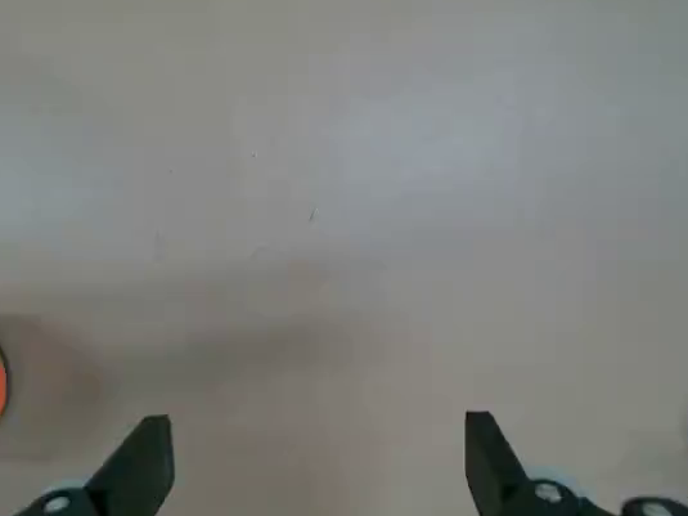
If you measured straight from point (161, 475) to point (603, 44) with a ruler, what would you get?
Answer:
around 0.643 meters
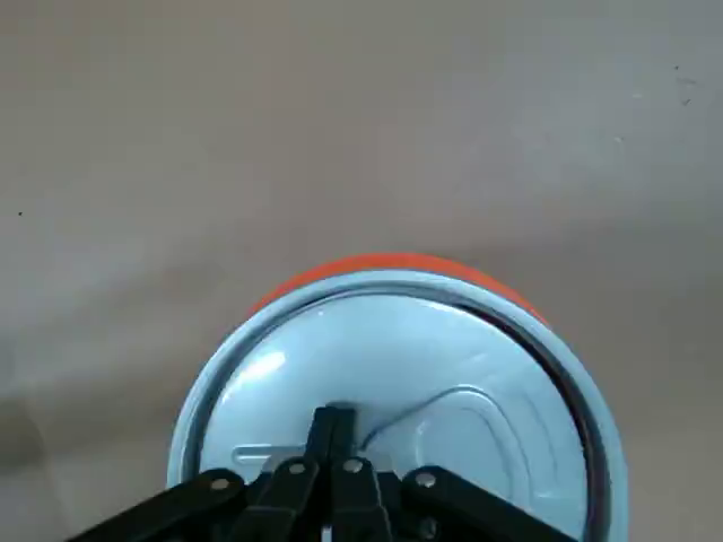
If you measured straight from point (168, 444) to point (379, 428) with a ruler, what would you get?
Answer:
around 0.293 meters
